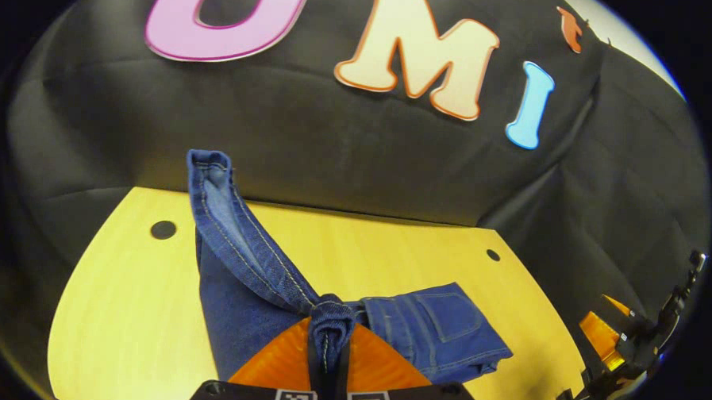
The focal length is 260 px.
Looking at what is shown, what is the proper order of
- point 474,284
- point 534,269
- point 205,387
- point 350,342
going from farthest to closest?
point 534,269, point 474,284, point 350,342, point 205,387

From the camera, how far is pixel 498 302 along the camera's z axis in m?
0.495

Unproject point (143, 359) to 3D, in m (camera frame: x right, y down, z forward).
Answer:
(-0.261, 0.219, 0.166)

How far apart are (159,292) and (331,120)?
43.3cm

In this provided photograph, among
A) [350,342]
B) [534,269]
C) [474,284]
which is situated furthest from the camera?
[534,269]

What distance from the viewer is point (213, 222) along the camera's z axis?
13.7 cm

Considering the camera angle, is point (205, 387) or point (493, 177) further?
point (493, 177)

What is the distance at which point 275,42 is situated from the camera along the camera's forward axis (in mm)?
314

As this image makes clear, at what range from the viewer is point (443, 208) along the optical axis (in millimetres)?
672

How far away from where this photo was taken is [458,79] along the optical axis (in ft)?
1.427

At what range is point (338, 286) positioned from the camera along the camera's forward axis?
41.1 cm

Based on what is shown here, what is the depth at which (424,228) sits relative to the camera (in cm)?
68.8

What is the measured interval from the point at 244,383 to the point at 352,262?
423 mm

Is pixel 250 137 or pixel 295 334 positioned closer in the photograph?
pixel 295 334

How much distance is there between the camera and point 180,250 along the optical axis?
14.22 inches

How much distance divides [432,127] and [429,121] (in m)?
0.018

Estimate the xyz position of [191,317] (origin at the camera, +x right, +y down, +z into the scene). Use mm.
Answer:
(-224, 179, 260)

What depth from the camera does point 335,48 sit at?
13.69 inches

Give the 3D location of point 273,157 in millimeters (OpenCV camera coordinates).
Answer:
(-156, -95, 463)

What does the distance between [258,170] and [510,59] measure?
2.098ft

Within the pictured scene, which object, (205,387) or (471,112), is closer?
(205,387)

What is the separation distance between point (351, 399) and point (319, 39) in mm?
460

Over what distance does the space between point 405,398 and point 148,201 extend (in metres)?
0.611
